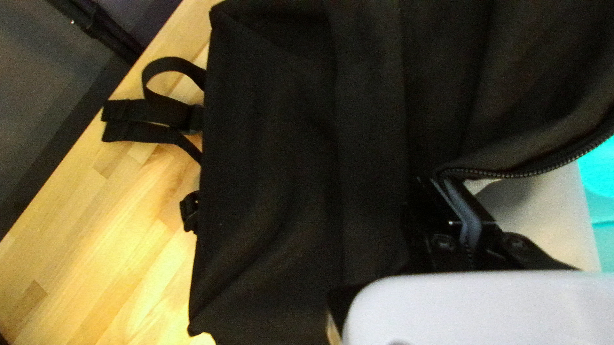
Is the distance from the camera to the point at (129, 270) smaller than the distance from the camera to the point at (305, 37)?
no
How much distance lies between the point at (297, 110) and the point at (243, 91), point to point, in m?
approx. 0.049 m
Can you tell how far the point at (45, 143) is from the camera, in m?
approx. 0.531 m
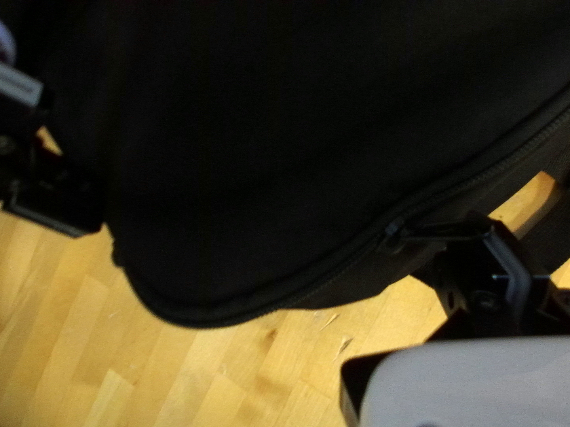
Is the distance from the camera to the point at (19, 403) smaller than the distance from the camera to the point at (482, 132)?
no
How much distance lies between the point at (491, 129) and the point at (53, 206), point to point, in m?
approx. 0.190 m
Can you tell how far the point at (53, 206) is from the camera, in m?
approx. 0.200 m
